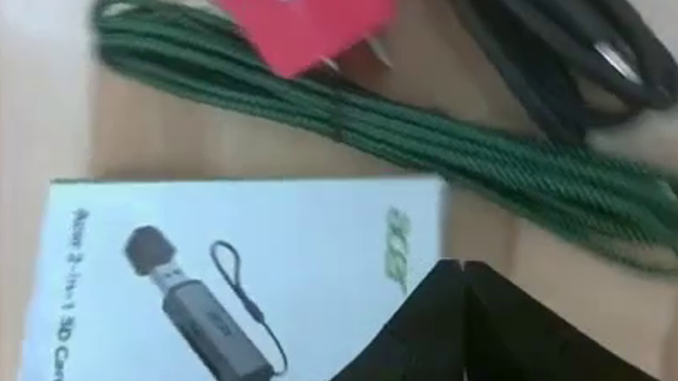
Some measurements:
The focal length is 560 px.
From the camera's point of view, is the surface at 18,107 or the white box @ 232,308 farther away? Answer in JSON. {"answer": "surface at 18,107"}
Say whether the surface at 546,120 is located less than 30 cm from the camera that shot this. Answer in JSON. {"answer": true}
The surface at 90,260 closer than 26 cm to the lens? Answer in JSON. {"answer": true}
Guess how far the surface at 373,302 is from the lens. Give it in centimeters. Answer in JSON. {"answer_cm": 14.0}
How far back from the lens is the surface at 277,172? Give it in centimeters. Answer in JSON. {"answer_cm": 17.0}
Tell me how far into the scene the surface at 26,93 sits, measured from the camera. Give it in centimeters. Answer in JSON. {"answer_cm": 19.0}
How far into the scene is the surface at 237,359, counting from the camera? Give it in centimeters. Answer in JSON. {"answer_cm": 14.7}
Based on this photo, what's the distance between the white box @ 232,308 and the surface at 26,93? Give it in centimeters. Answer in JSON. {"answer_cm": 10.2}
